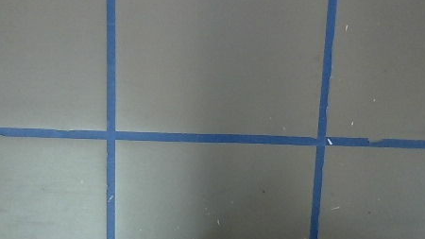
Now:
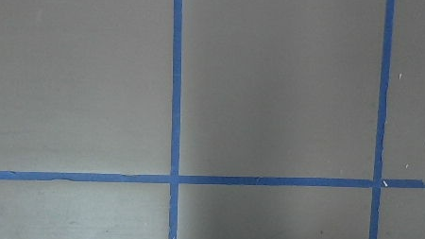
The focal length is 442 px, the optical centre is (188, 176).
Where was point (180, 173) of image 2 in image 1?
[117, 129]
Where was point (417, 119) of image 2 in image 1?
[365, 74]
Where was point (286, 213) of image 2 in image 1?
[227, 172]
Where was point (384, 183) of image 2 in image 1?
[329, 141]
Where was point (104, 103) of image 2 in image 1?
[36, 54]
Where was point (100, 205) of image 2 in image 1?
[35, 162]
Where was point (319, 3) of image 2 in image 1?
out of view
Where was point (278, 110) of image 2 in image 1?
[218, 64]
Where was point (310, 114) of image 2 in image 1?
[252, 68]
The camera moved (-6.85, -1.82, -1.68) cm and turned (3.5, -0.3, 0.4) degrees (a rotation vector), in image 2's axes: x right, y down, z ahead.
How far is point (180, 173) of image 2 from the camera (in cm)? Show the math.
In image 1: (117, 129)
Lens distortion: small
With the camera's turn undone = (117, 129) rotated by (-3.5, 0.3, -0.4) degrees = (119, 157)
Parallax in x = 119 - 180 = -61 px
Pixels from centre = 119 - 188 = -69 px
Depth = (focal length * move right - pixels from centre * move ahead) / parallax = (442 * (-6.85) - (-69) * (-1.68)) / (-61) = (-3027.7 - 115.92) / (-61) = -3143.62 / (-61) = 51.5 cm
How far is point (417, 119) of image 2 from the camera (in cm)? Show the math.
In image 1: (365, 74)
Lens distortion: small
With the camera's turn undone = (365, 74) rotated by (-3.5, 0.3, -0.4) degrees = (365, 101)
Parallax in x = 365 - 417 = -52 px
Pixels from centre = 365 - 188 = 177 px
Depth = (focal length * move right - pixels from centre * move ahead) / parallax = (442 * (-6.85) - 177 * (-1.68)) / (-52) = (-3027.7 - (-297.36)) / (-52) = -2730.34 / (-52) = 52.5 cm
